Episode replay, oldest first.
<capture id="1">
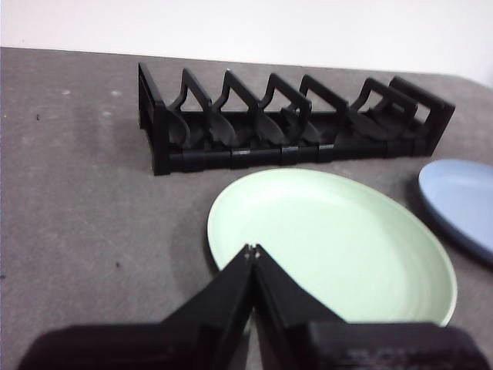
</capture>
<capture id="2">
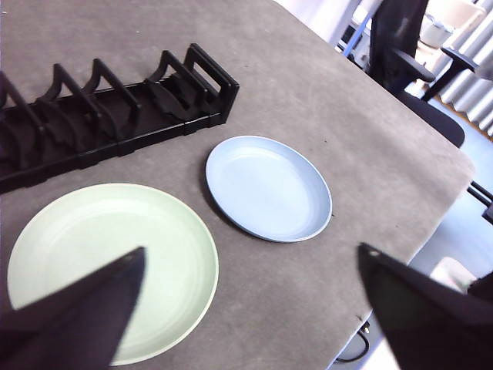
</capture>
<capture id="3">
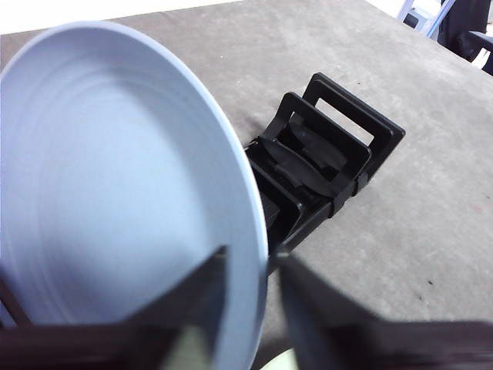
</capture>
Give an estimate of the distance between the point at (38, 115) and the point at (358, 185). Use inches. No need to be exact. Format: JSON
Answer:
{"answer_in": 12}
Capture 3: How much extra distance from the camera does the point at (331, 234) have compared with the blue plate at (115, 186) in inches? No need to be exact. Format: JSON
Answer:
{"answer_in": 6}
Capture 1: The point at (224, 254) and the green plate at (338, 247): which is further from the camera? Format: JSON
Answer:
{"answer": "green plate at (338, 247)"}
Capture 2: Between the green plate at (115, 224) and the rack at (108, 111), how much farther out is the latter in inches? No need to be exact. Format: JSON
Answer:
{"answer_in": 3}
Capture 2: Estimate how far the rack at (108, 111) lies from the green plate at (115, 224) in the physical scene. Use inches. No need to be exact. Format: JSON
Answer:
{"answer_in": 7}
